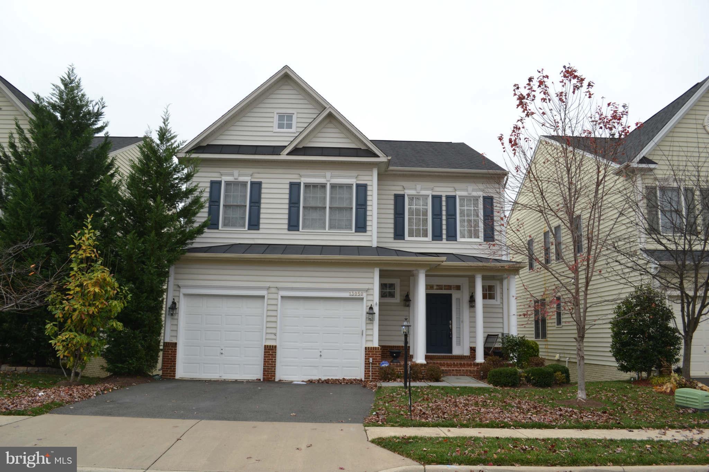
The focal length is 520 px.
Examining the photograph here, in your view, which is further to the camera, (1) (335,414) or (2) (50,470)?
(1) (335,414)

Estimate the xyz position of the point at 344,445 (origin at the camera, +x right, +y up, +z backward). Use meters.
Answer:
(-0.15, -3.27, -8.04)

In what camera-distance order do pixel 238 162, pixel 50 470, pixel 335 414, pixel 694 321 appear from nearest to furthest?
pixel 50 470, pixel 335 414, pixel 694 321, pixel 238 162

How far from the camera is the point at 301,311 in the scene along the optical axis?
1549 cm

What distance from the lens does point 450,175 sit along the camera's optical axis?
1883 centimetres

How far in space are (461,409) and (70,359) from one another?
907 centimetres

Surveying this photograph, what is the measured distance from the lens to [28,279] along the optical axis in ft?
42.3

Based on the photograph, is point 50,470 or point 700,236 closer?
point 50,470

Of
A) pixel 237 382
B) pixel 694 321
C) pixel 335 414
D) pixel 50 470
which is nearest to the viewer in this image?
pixel 50 470

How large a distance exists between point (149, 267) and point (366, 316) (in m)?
6.23

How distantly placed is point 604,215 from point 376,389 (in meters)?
10.2

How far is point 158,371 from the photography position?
17406 mm

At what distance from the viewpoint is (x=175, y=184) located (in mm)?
15352

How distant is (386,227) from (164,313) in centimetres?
847

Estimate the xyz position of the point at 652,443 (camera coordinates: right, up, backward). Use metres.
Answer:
(4.80, -3.35, -8.31)

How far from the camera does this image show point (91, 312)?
12.0 meters

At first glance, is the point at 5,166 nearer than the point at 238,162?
Yes

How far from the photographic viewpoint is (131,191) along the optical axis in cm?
1452

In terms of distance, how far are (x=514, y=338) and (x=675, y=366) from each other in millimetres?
4502

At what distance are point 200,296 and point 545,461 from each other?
36.7 ft

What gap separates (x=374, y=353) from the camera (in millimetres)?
15078

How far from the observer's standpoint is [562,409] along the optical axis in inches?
416

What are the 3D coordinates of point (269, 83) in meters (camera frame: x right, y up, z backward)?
(-2.94, 5.29, -17.91)
